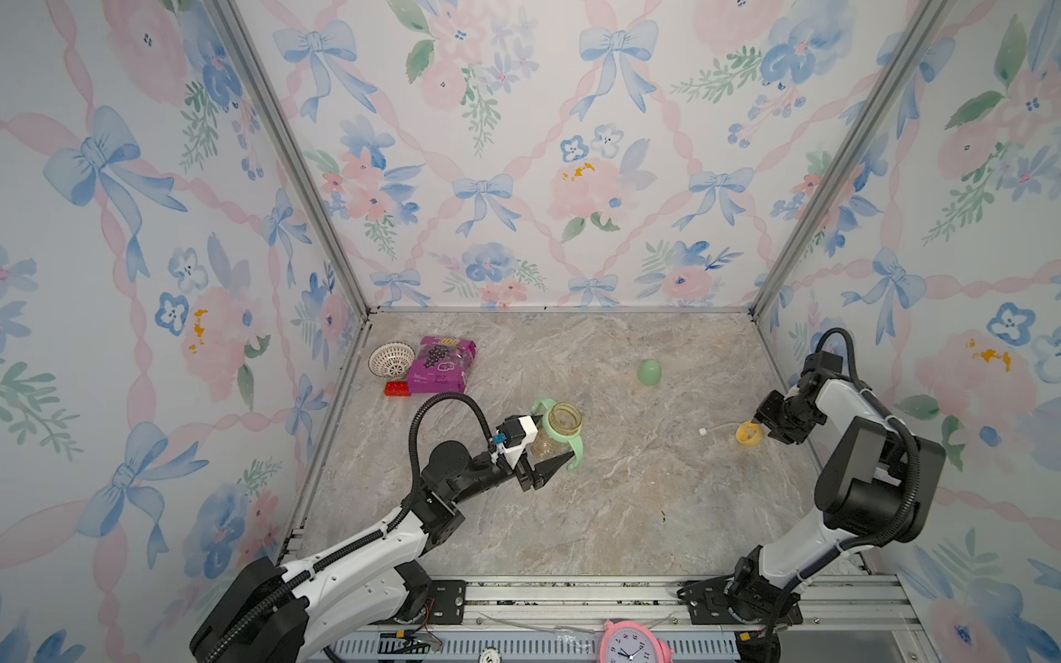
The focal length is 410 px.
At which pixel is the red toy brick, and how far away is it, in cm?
(390, 388), 103.2 cm
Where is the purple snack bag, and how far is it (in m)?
(441, 364), 1.019 m
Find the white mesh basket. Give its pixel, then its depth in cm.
(391, 360), 109.3 cm
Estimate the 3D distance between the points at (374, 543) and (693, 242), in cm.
100.1
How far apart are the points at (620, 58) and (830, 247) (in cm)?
64.6
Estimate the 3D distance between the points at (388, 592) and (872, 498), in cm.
65.2
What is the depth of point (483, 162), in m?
0.937
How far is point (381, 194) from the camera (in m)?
0.990
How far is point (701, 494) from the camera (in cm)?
89.2
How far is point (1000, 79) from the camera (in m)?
0.618
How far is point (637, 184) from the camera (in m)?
0.981
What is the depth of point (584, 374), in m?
1.093
